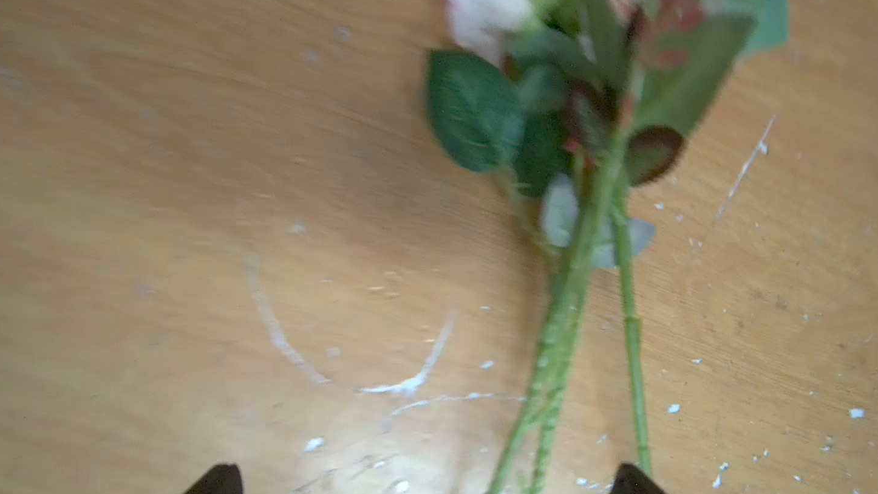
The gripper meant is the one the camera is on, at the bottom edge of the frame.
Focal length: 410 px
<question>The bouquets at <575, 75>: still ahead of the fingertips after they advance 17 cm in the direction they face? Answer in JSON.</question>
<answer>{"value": false}</answer>
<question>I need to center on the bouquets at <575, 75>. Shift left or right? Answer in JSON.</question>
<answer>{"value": "right"}</answer>
